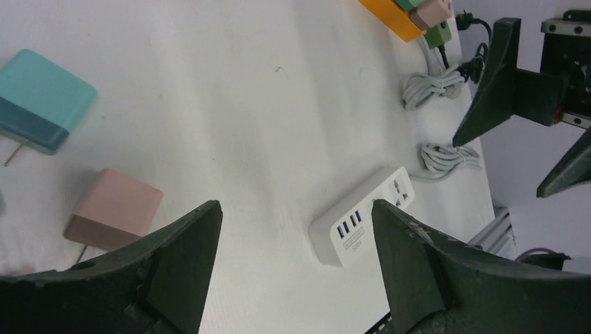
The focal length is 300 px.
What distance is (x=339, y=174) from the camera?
13.70 inches

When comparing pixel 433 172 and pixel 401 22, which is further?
pixel 433 172

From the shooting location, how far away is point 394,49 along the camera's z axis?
1.496 ft

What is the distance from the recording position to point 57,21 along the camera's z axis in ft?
0.64

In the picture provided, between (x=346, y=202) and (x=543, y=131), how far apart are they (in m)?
0.56

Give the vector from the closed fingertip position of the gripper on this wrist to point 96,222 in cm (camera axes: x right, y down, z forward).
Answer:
(-11.6, 1.3, 2.4)

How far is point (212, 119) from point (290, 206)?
11.1 centimetres

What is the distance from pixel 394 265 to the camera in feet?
0.37

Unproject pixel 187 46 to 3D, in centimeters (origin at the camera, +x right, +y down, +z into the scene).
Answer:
(-9.4, -10.1, 24.9)

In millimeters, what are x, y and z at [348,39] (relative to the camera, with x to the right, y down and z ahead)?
(63, -167, 388)

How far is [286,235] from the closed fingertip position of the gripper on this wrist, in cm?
15.0

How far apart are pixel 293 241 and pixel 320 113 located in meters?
0.14

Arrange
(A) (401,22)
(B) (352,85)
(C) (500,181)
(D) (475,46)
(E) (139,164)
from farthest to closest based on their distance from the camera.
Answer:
(C) (500,181), (D) (475,46), (A) (401,22), (B) (352,85), (E) (139,164)

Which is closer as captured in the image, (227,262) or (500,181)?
(227,262)

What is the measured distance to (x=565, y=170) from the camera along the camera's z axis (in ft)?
0.71

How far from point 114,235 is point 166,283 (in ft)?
0.39

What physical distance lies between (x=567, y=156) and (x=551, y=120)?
0.07 meters

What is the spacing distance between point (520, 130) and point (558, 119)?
452 mm

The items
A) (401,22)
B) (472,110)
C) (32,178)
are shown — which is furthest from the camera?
(401,22)

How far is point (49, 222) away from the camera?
181 mm

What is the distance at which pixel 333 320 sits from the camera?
1.039ft

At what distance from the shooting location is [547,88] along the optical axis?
267 mm

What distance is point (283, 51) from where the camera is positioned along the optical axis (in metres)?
0.32

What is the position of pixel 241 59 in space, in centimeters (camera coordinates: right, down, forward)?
(-5.5, -10.2, 28.1)

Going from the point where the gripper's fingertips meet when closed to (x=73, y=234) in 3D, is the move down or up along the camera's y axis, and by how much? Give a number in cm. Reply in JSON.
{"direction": "down", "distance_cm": 1.9}

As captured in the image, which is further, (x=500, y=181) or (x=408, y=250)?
(x=500, y=181)

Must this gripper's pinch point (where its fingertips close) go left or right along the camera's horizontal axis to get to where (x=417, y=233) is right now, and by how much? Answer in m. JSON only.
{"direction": "right", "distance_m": 0.040}
